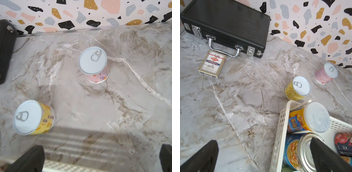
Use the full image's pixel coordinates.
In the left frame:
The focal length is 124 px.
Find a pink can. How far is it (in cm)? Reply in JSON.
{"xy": [94, 64], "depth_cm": 31.0}
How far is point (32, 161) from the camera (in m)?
0.08
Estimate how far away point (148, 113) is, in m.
0.31
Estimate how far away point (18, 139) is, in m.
0.34
